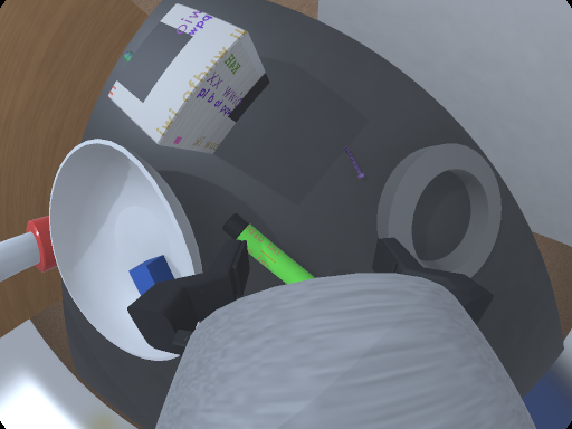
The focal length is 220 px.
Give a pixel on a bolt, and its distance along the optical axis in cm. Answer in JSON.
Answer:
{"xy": [354, 163], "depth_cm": 14.2}

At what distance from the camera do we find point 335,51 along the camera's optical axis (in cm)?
13.1

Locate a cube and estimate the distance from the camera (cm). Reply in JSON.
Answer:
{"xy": [151, 273], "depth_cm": 14.5}

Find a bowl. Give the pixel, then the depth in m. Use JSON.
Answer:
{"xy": [115, 236], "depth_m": 0.172}

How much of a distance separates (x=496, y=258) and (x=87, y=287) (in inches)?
16.55

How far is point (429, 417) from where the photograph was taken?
1.0cm

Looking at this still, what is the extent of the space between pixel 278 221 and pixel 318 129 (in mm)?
72

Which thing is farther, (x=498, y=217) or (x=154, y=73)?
(x=498, y=217)

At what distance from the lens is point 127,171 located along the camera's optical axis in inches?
5.62

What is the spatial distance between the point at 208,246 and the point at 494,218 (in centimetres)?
23.4

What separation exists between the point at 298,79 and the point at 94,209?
0.219 metres

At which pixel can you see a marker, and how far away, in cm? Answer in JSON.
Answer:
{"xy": [265, 250], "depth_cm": 14.7}

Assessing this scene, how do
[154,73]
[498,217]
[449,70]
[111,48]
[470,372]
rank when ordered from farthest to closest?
[449,70], [111,48], [498,217], [154,73], [470,372]

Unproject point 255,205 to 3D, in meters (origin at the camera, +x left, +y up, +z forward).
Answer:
(0.022, 0.007, 0.158)

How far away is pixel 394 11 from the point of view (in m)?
0.300

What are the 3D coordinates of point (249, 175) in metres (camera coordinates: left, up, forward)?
(0.026, 0.028, 0.154)

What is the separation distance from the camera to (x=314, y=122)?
14.3 cm

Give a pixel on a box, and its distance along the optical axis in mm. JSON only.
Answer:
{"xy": [190, 80], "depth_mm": 81}

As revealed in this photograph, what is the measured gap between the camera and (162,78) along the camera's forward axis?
81mm

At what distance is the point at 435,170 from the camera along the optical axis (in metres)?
0.118

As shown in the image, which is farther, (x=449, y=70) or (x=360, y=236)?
(x=449, y=70)

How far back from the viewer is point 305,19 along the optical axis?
12.6 cm
